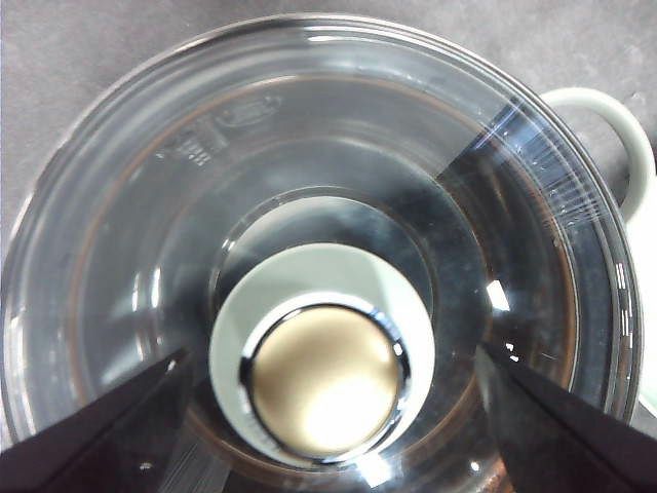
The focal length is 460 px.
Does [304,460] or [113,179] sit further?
[113,179]

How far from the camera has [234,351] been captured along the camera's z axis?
14.3 centimetres

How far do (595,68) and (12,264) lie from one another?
0.36 metres

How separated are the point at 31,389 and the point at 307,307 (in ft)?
0.42

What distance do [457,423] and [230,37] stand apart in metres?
0.22

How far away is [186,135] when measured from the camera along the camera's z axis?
0.660ft

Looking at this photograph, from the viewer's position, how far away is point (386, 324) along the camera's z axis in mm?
126

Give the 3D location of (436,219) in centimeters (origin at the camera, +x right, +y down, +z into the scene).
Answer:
(5.6, -1.6, 27.5)

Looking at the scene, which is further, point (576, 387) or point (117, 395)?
point (576, 387)

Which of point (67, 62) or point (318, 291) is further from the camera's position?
point (67, 62)

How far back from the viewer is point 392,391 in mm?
124

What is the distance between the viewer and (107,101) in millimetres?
170

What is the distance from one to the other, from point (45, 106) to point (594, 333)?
34.6 cm

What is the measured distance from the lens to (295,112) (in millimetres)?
220

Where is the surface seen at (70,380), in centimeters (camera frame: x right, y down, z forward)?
(-10.9, 5.4, 18.9)

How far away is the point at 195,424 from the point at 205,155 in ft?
0.47

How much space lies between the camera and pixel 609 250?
7.37 inches

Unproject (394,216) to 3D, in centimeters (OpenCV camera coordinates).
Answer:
(3.2, -1.8, 28.0)

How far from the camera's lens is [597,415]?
3.48 inches

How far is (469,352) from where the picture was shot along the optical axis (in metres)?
0.27

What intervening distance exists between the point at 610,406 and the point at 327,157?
178 mm

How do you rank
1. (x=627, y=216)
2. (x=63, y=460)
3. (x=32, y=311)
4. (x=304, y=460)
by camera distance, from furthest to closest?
(x=627, y=216), (x=32, y=311), (x=304, y=460), (x=63, y=460)

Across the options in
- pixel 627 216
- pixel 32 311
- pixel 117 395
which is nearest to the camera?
pixel 117 395
